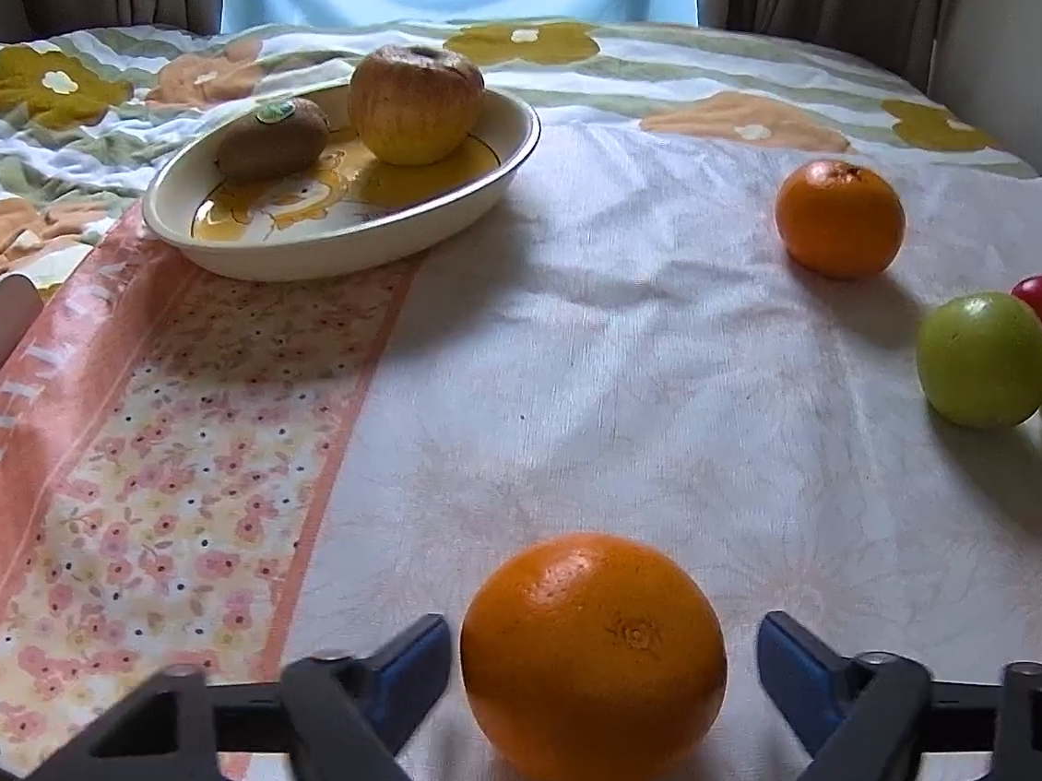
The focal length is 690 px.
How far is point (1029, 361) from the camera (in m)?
0.21
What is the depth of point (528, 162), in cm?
34.3
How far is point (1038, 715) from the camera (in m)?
0.08
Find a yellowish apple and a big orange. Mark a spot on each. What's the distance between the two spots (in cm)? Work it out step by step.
Yellowish apple: at (416, 102), depth ≈ 28.6 cm
Big orange: at (592, 657), depth ≈ 11.8 cm
Offset across the image ≈ 22.6 cm
Depth offset = 28.6 − 11.8 = 16.8 cm
Total distance = √(offset across the image² + depth offset²) = √(22.6² + 16.8²) = 28.2 cm
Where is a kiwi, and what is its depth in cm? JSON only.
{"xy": [272, 136], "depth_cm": 30.1}
